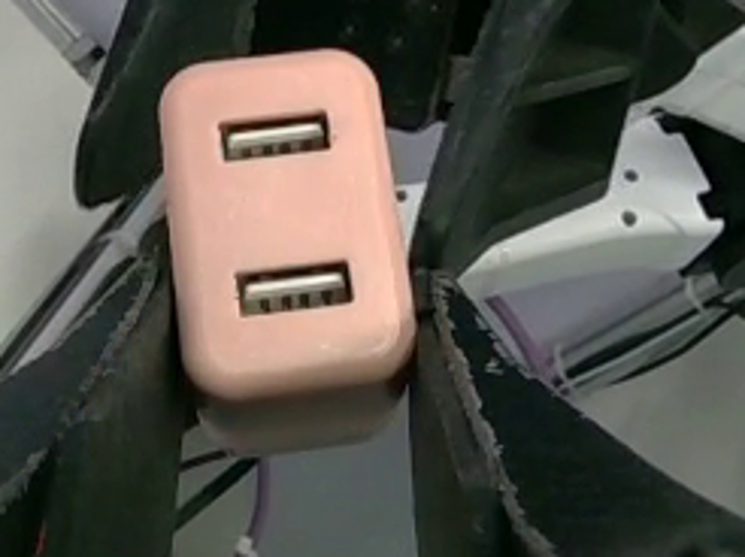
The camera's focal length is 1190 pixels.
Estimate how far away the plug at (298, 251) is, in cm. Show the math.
Physical size ~ 2.6 cm
Opposite edges: (171, 265), (402, 240)
Apparent size = sqrt((402 - 171)**2 + (265 - 240)**2) = 232 px
Depth = focal length * physical size / apparent size = 1190 * 2.6 / 232 = 13.3 cm
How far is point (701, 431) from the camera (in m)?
0.949
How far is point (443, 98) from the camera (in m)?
0.232
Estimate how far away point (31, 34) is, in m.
0.711
